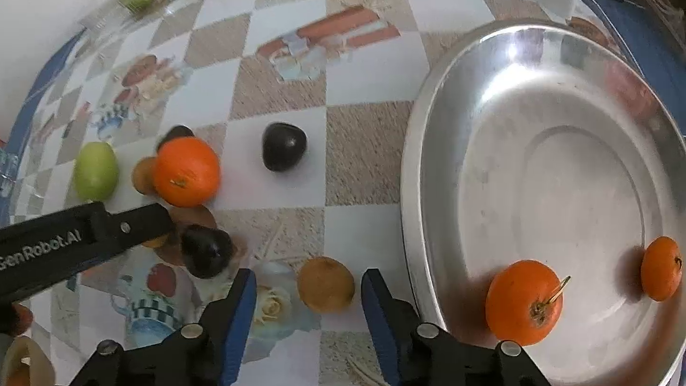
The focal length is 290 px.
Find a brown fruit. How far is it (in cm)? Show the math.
Location: (325, 284)
Edges: (296, 286), (354, 282)
Apparent size = √((354 − 296)² + (286 − 282)²) = 58 px
Real size ≈ 2.5 cm
Distance = focal length × real size / apparent size = 290 × 2.5 / 58 = 12.5 cm
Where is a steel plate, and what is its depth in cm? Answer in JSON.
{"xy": [520, 141], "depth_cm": 12.6}
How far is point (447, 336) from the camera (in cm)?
7.1
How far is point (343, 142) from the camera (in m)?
0.155
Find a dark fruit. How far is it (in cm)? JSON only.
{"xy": [206, 250], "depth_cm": 13.7}
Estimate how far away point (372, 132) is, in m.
0.152
